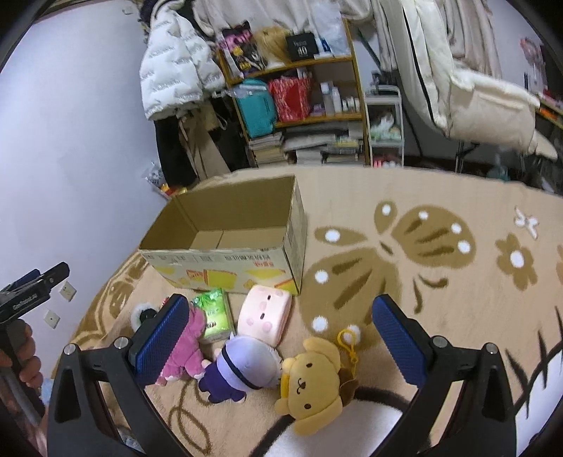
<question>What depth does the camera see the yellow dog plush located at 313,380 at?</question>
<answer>7 inches</answer>
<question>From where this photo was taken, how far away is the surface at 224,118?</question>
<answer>47 inches</answer>
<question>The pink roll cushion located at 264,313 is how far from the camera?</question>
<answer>10 inches</answer>
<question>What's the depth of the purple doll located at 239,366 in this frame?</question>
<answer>8 inches</answer>
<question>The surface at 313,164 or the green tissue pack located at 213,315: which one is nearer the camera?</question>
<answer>the green tissue pack located at 213,315</answer>
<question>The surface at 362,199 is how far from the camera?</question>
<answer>17 inches</answer>
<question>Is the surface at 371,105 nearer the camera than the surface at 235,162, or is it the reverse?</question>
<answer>the surface at 371,105</answer>
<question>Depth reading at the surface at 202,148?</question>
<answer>46 inches</answer>
